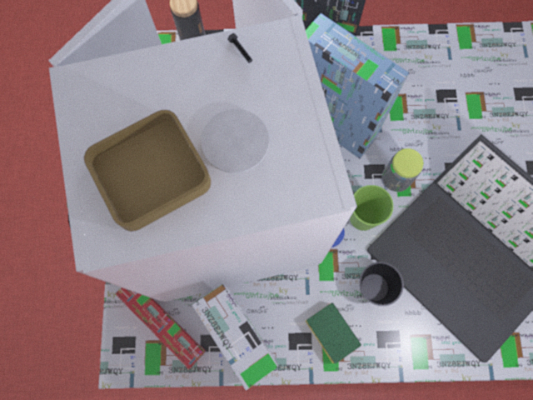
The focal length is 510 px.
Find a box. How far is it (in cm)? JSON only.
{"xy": [162, 326], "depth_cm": 102.7}
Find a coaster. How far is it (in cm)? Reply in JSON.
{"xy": [235, 141], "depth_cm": 65.3}
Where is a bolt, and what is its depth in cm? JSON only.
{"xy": [239, 47], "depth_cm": 68.3}
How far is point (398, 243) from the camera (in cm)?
109.2
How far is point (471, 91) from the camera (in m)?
1.198
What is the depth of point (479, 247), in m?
1.086
